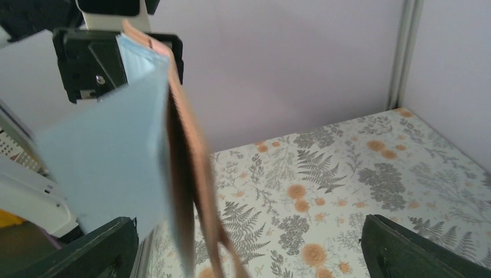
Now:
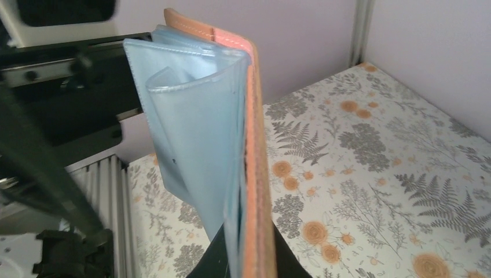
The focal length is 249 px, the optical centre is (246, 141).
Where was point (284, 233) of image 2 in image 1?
[284, 248]
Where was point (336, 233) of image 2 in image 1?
[335, 259]
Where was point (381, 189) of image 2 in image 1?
hidden
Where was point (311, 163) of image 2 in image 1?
[326, 191]
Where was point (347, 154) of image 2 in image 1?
[363, 189]
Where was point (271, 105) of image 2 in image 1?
[300, 134]
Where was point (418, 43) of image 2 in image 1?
[453, 92]
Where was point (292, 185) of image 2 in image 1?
[302, 207]
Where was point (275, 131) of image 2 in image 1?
[299, 158]
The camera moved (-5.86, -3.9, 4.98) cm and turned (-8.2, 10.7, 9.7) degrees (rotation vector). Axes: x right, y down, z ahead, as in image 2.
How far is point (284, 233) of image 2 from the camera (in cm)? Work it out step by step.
Same point in image 1: (284, 248)
Lens distortion: small
Corrected for the turn = (284, 248) rotated by (8.2, -10.7, -9.7) degrees = (250, 203)
Parallax in x = 250 - 284 = -34 px
Pixels from centre = 250 - 246 = 4 px
Depth = (focal length * move right - pixels from centre * move ahead) / parallax = (249 * (-5.86) - 4 * 4.98) / (-34) = (-1459.14 - 19.92) / (-34) = -1479.06 / (-34) = 43.5 cm
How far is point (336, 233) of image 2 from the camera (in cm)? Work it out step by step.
Same point in image 1: (335, 259)
Lens distortion: small
Corrected for the turn = (335, 259) rotated by (8.2, -10.7, -9.7) degrees = (296, 202)
Parallax in x = 296 - 336 = -40 px
Pixels from centre = 296 - 246 = 50 px
Depth = (focal length * move right - pixels from centre * move ahead) / parallax = (249 * (-5.86) - 50 * 4.98) / (-40) = (-1459.14 - 249) / (-40) = -1708.14 / (-40) = 42.7 cm
